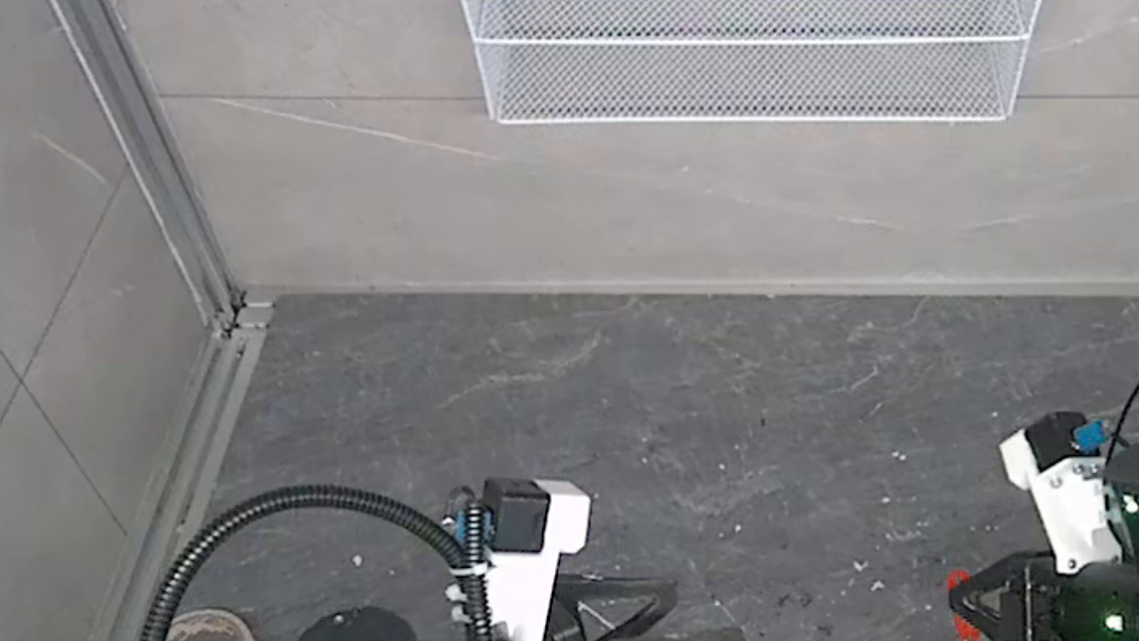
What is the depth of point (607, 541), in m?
1.044
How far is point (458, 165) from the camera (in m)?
1.131
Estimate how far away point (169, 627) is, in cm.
48.9
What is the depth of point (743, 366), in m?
1.175
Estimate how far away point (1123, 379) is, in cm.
117.7
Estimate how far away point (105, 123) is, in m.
1.056
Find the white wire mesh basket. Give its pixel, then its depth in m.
(901, 29), 0.897 m
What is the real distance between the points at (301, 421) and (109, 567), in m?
0.211
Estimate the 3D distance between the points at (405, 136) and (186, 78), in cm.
19.7
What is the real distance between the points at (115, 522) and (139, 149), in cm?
34.1
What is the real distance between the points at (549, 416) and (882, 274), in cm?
38.5
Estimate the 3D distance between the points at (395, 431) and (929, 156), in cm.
57.5
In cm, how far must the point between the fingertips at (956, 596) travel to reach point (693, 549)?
32.4
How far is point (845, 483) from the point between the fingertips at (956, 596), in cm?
33.3
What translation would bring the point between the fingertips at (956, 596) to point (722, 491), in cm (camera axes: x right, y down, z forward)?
-15.4, -4.2, 31.6
